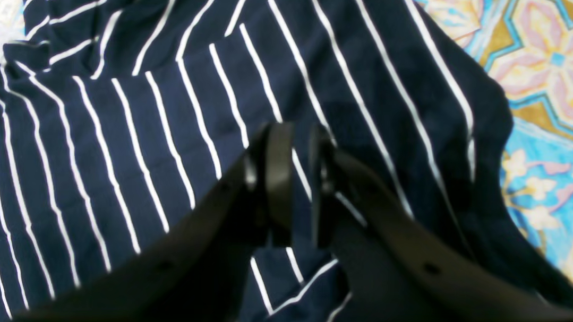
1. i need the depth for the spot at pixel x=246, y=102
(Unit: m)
0.200 meters.
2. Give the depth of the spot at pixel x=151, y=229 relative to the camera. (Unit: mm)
207 millimeters.
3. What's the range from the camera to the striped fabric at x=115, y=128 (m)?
0.219 meters.
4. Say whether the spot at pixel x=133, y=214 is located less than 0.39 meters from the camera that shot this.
Yes.
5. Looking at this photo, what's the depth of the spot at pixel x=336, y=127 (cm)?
18.8 centimeters.
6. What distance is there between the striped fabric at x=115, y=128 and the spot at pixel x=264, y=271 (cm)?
15.0 centimeters.
